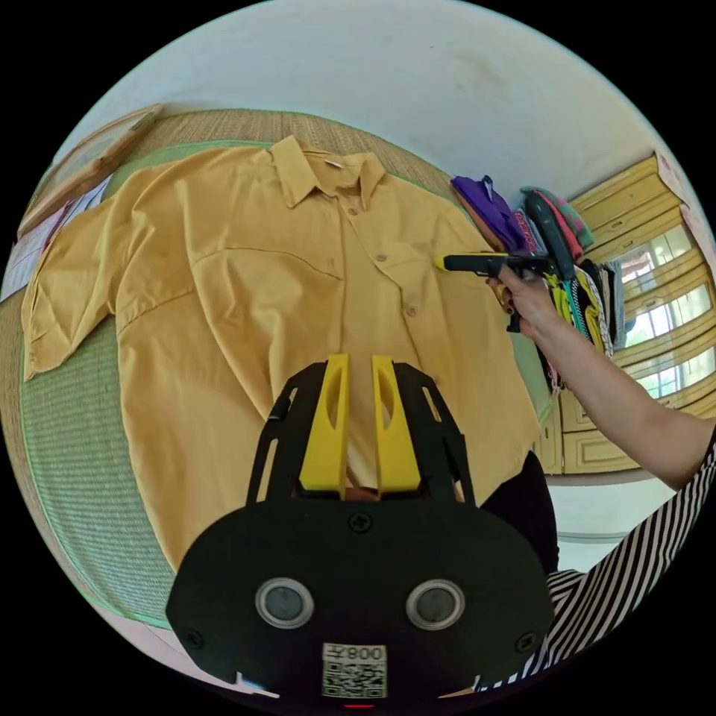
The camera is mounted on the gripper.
The nearer to the camera, of pixel (383, 224) and pixel (399, 424), is pixel (399, 424).
Relative to the camera, pixel (501, 359) is deeper than pixel (345, 309) by 14 cm.
The range from the camera to pixel (503, 408) is 35 cm.
The direct distance between pixel (345, 309) and pixel (203, 468) works out to 22 cm.
Between pixel (203, 468) and pixel (268, 263), the object deeper in the scene is pixel (268, 263).
